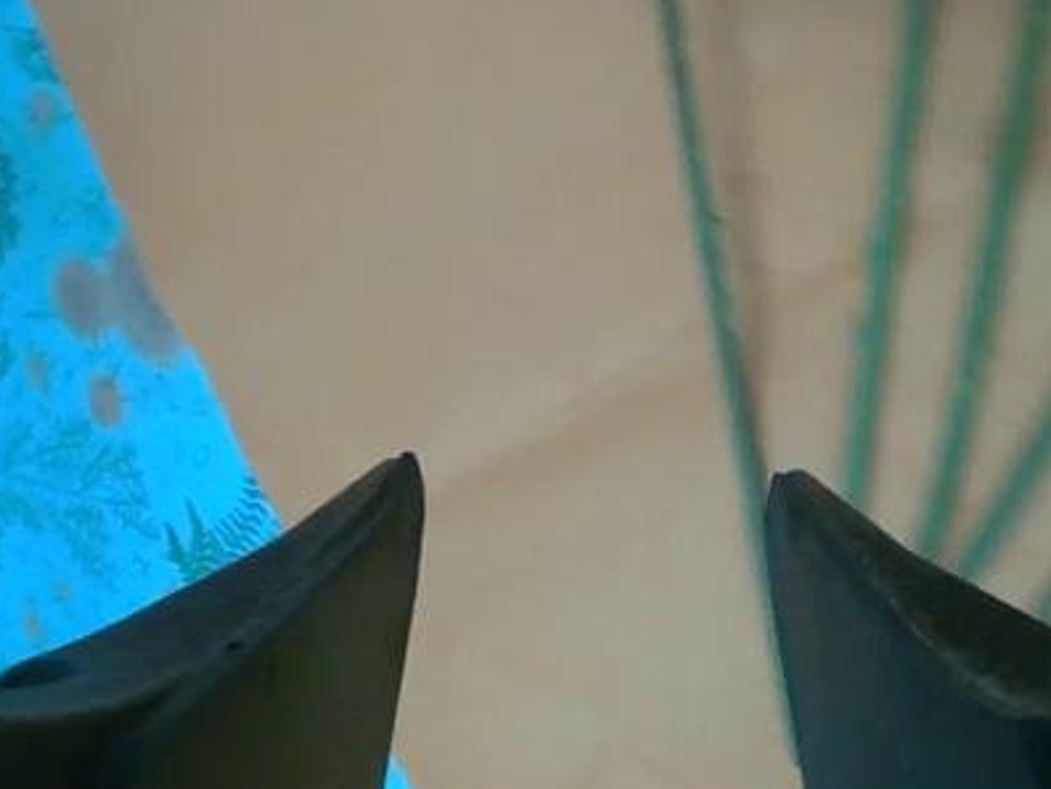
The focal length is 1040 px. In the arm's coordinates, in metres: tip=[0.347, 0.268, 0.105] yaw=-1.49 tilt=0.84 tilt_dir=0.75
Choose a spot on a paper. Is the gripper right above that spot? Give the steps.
Paper: at (414, 123)
Spot straight below the gripper: (835, 362)
Error right in the image ≈ -0.115 m
Error up in the image ≈ 0.047 m
Image right, in the arm's axes = (cos(yaw), sin(yaw)) = (cos(-1.49), sin(-1.49)) = (0.081, -0.997)
Image up, in the arm's axes = (-sin(yaw), cos(yaw)) = (0.997, 0.081)
Move = error right × image right + error up × image up = -0.115 × (0.081, -0.997) + 0.047 × (0.997, 0.081) = (0.038, 0.118) m
New position = tip + move = (0.347, 0.268) + (0.038, 0.118) = (0.385, 0.386) m
Length of the move = √(0.038² + 0.118²) = 0.124 m
Lined up (within 0.02 m)? 0.124 ≥ 0.02, so no
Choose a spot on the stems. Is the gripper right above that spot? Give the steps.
Stems: at (893, 202)
Spot straight below the gripper: (835, 362)
Error right in the image ≈ 0.011 m
Error up in the image ≈ 0.033 m
Image right, in the arm's axes = (cos(yaw), sin(yaw)) = (cos(-1.49), sin(-1.49)) = (0.081, -0.997)
Image up, in the arm's axes = (-sin(yaw), cos(yaw)) = (0.997, 0.081)
Move = error right × image right + error up × image up = 0.011 × (0.081, -0.997) + 0.033 × (0.997, 0.081) = (0.034, -0.008) m
New position = tip + move = (0.347, 0.268) + (0.034, -0.008) = (0.381, 0.260) m
Length of the move = √(0.034² + (-0.008)²) = 0.035 m
Lined up (within 0.02 m)? 0.035 ≥ 0.02, so no
